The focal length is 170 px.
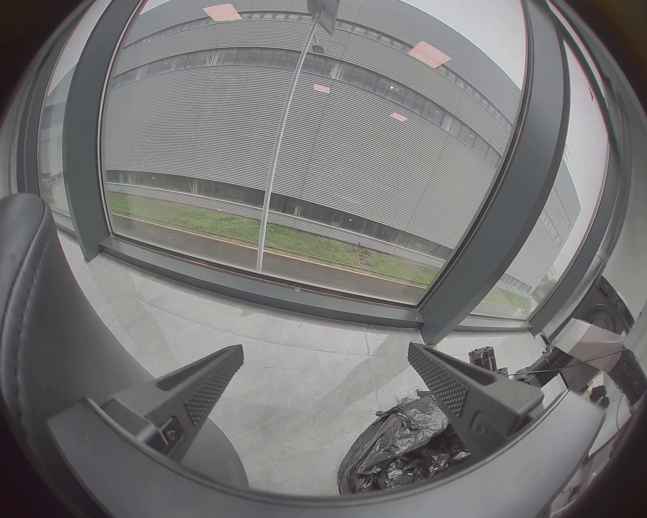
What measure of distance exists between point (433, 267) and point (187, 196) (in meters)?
0.86

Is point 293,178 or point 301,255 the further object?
point 301,255

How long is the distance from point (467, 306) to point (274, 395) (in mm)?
610

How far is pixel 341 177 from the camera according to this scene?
435 mm

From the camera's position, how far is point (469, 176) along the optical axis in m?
0.41

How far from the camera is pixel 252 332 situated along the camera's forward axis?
44.8 centimetres

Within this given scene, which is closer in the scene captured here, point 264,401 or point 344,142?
point 264,401

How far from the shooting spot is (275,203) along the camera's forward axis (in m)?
0.47

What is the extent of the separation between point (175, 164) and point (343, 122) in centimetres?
48.9

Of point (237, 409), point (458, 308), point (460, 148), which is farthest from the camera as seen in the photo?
point (458, 308)

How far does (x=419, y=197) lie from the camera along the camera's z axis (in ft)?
1.50

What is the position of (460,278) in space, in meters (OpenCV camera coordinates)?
(0.458, 0.059, 0.504)

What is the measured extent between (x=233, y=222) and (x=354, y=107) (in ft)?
1.49

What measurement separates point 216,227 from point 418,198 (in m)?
0.61

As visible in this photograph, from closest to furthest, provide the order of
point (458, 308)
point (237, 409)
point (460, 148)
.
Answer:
1. point (237, 409)
2. point (460, 148)
3. point (458, 308)

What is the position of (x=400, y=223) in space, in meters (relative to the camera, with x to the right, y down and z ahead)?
(0.229, -0.113, 0.503)

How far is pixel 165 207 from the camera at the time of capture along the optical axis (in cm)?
43.7

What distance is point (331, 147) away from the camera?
1.290ft

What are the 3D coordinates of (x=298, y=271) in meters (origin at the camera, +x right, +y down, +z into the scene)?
(-0.088, 0.036, 0.580)

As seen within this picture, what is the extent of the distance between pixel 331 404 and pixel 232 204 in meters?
0.59

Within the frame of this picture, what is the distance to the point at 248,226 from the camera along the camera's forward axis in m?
0.50

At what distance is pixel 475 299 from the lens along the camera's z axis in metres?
0.44
